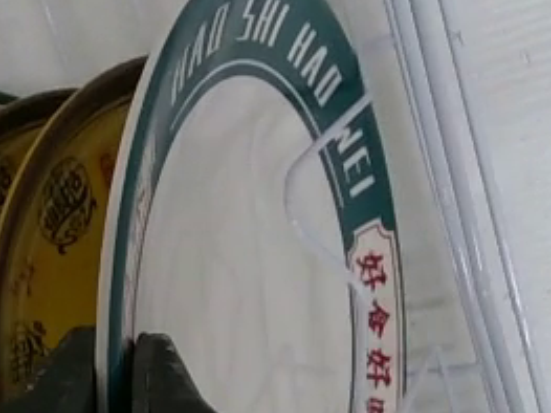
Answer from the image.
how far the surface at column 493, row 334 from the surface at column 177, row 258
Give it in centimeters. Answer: 15 cm
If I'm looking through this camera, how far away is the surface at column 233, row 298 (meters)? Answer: The camera is 0.21 m from the surface at column 233, row 298.
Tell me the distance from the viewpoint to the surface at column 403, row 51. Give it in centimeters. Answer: It's about 27 cm away.
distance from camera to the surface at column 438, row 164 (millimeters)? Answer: Maybe 281 mm.
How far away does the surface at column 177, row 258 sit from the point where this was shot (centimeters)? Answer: About 18 cm.
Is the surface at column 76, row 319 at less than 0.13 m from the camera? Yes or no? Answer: no
